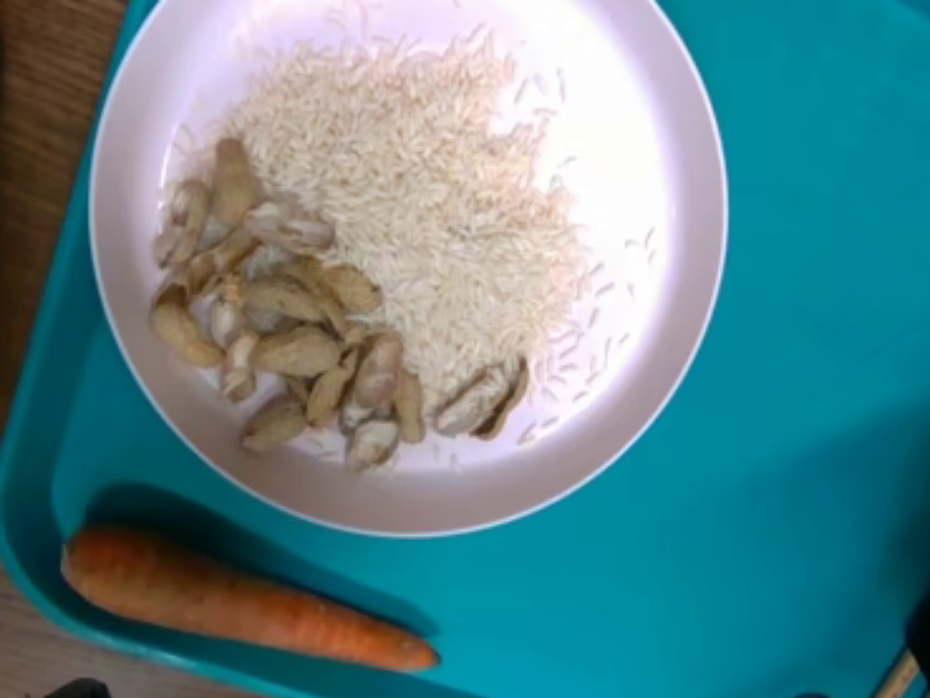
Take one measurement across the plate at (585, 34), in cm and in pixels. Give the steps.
Physical size ≈ 18.6 cm
Edges: (94, 258), (722, 258)
Apparent size = 722 - 94 = 628 px
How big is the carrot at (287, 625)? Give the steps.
Physical size ≈ 12.2 cm
Edges: (67, 552), (418, 669)
Apparent size = sqrt((418 - 67)^2 + (669 - 552)^2) = 370 px
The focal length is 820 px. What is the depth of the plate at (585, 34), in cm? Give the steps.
Distance from the camera = focal length * physical size / apparent size = 820 * 18.6 / 628 = 24.3 cm
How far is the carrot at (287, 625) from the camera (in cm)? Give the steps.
Distance from the camera = focal length * physical size / apparent size = 820 * 12.2 / 370 = 27.0 cm
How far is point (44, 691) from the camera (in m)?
0.294
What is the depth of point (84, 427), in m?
0.266
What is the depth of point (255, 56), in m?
0.234
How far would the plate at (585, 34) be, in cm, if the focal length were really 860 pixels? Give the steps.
Distance from the camera = focal length * physical size / apparent size = 860 * 18.6 / 628 = 25.5 cm
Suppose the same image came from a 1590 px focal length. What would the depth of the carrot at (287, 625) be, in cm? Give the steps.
Distance from the camera = focal length * physical size / apparent size = 1590 * 12.2 / 370 = 52.4 cm
